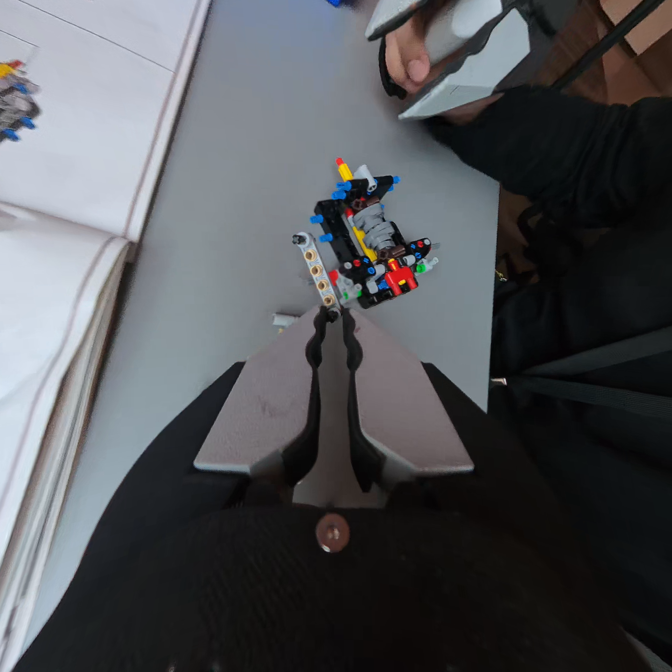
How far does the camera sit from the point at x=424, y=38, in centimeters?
about 19.9 centimetres
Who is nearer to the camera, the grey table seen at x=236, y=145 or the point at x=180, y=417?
the point at x=180, y=417
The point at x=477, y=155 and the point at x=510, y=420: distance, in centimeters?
about 29.5 centimetres
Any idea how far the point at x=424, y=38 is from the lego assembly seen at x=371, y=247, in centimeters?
about 14.9 centimetres
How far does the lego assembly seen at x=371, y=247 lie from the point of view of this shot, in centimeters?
about 20.7 centimetres
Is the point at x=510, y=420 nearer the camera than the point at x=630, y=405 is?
no
